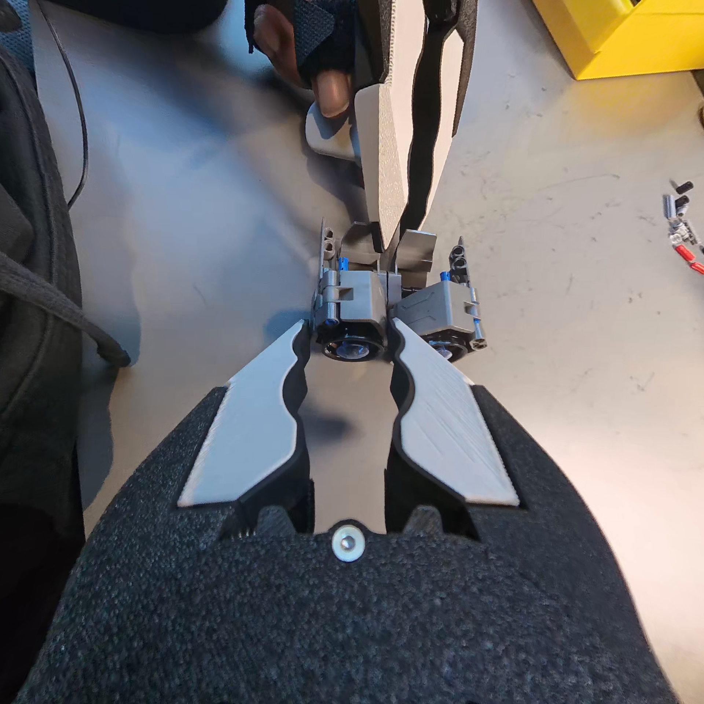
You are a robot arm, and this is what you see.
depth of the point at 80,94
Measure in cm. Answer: 16.6
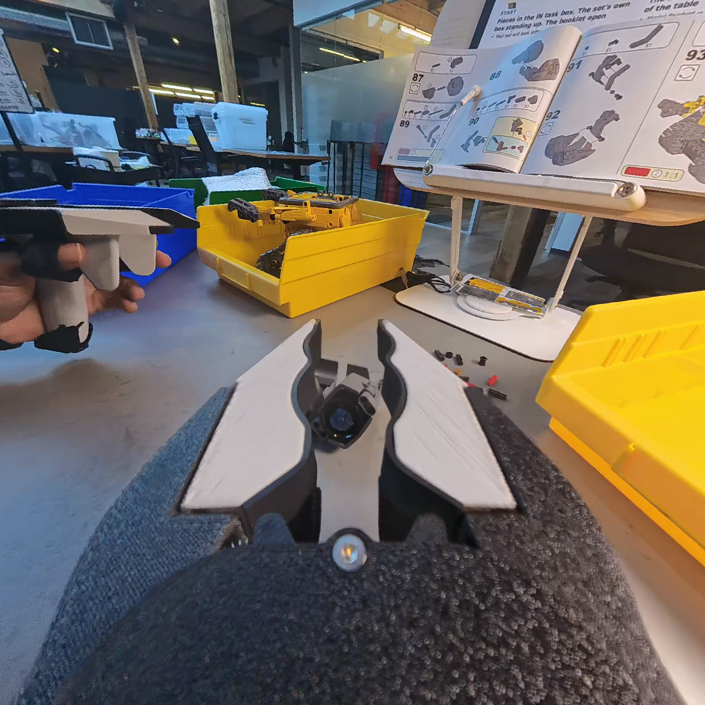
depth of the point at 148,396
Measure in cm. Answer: 26.1
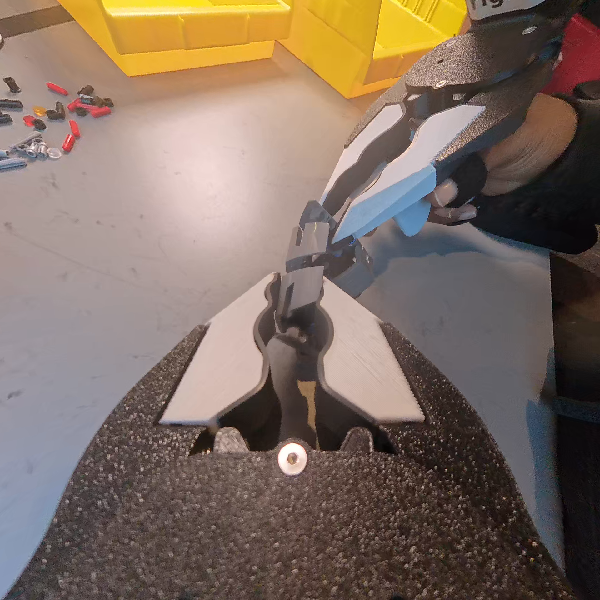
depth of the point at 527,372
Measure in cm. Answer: 20.4
